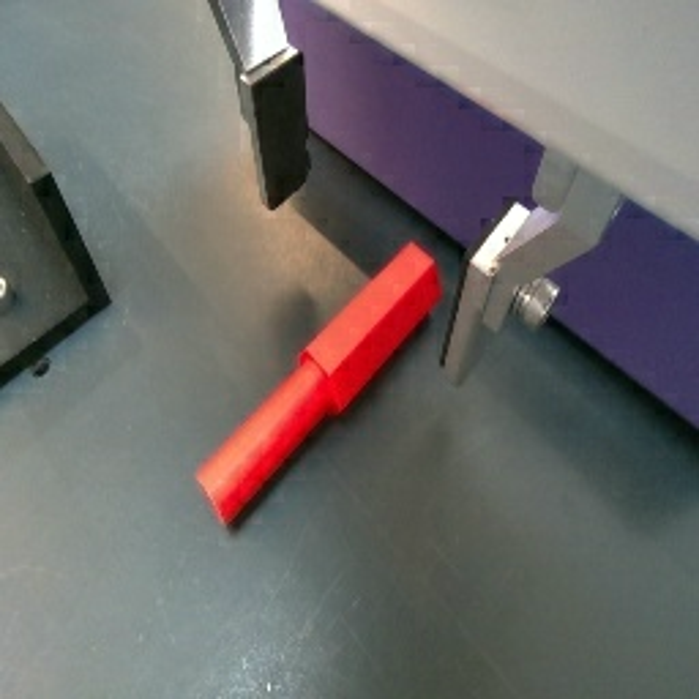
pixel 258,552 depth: 0.131 meters
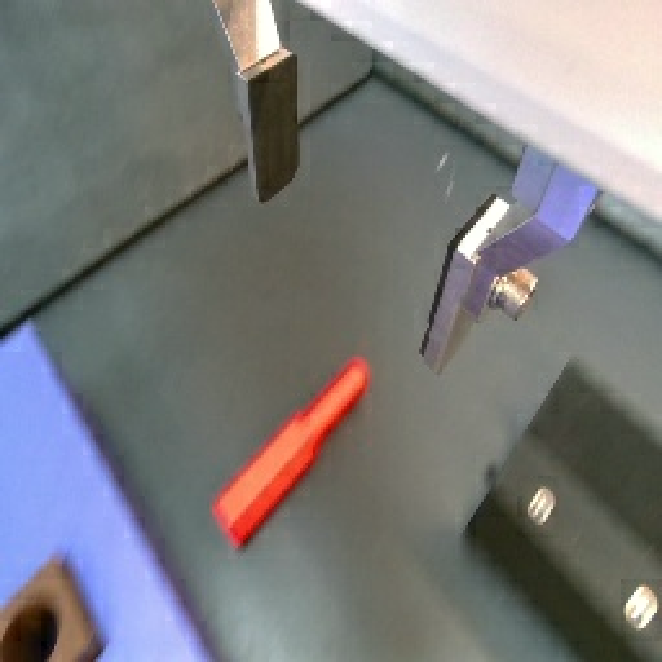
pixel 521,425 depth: 0.243 meters
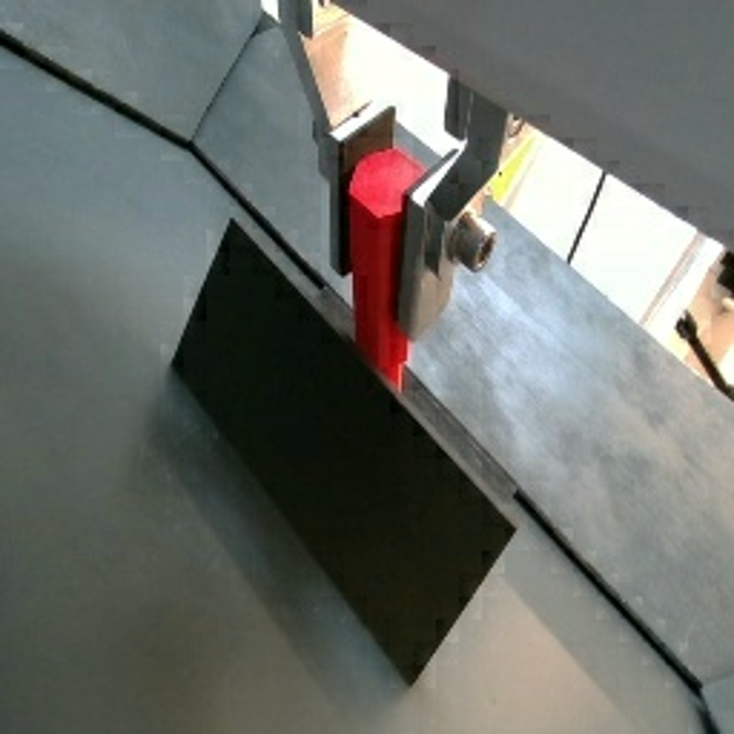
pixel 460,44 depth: 0.070 meters
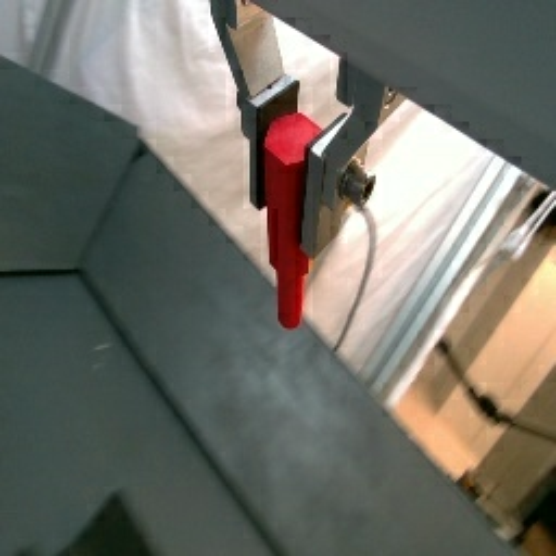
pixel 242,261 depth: 0.549 meters
